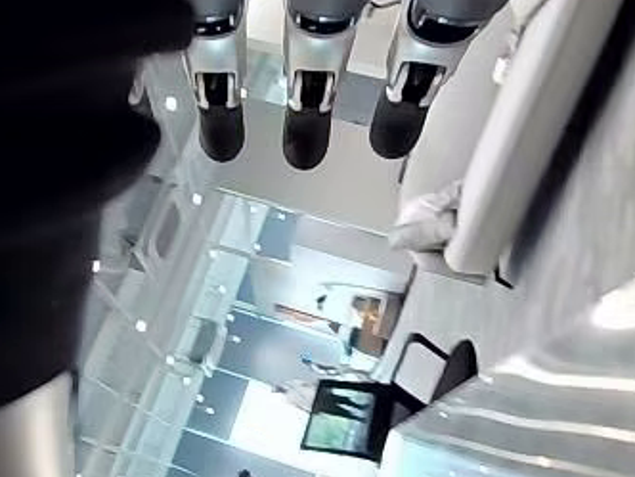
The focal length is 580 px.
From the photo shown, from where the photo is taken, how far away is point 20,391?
59mm

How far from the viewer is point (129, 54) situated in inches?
2.20

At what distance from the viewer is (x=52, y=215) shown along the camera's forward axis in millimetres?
53

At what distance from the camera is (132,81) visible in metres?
0.060

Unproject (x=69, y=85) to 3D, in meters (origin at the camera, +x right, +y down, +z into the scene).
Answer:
(-0.023, -0.014, 0.052)

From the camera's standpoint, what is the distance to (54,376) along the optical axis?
0.062 meters

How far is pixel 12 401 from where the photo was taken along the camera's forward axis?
5.8 cm

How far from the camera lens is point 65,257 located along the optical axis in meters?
0.057

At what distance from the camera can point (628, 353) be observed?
0.587 ft

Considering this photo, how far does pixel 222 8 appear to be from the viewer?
118 mm
